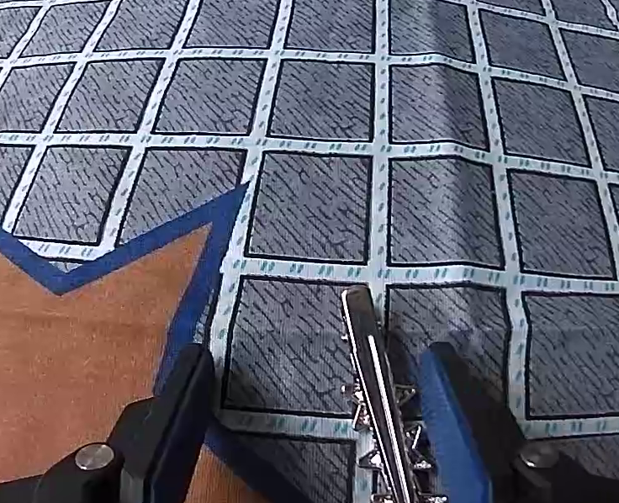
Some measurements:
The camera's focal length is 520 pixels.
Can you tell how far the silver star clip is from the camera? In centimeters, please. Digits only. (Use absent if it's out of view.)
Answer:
11.4
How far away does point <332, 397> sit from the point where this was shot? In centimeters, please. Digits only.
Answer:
12.4
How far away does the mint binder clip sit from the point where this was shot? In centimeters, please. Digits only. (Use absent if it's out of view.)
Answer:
absent
